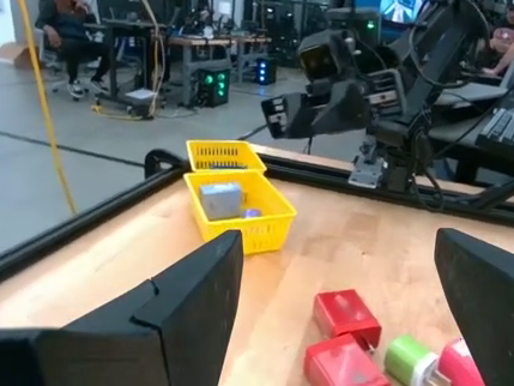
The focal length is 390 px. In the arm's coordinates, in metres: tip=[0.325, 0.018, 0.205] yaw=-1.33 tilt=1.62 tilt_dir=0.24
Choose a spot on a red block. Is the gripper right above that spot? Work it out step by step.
Red block: at (342, 313)
Going straight down, the gripper lands: below the image
Gap right in the image ≈ 0.049 m
Gap up in the image ≈ 0.205 m
Image right, in the arm's axes = (cos(yaw), sin(yaw)) = (cos(-1.33), sin(-1.33)) = (0.238, -0.971)
Image up, in the arm's axes = (-sin(yaw), cos(yaw)) = (0.971, 0.238)
Move = gap right · image right + gap up · image up = 0.049 · (0.238, -0.971) + 0.205 · (0.971, 0.238) = (0.211, 0.001) m
Target = tip + move = (0.325, 0.018) + (0.211, 0.001) = (0.536, 0.019) m
Length of the move = √(0.211² + 0.001²) = 0.211 m
Lined up (within 0.02 m)? 0.211 ≥ 0.02, so no
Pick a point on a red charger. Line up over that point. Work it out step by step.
Red charger: at (457, 367)
Going straight down, the gripper lands: below the image
Gap right in the image ≈ 0.140 m
Gap up in the image ≈ 0.154 m
Image right, in the arm's axes = (cos(yaw), sin(yaw)) = (cos(-1.33), sin(-1.33)) = (0.238, -0.971)
Image up, in the arm's axes = (-sin(yaw), cos(yaw)) = (0.971, 0.238)
Move = gap right · image right + gap up · image up = 0.140 · (0.238, -0.971) + 0.154 · (0.971, 0.238) = (0.183, -0.099) m
Target = tip + move = (0.325, 0.018) + (0.183, -0.099) = (0.508, -0.081) m
Length of the move = √(0.183² + (-0.099)²) = 0.208 m
Lined up already (within 0.02 m)? 0.208 ≥ 0.02, so no
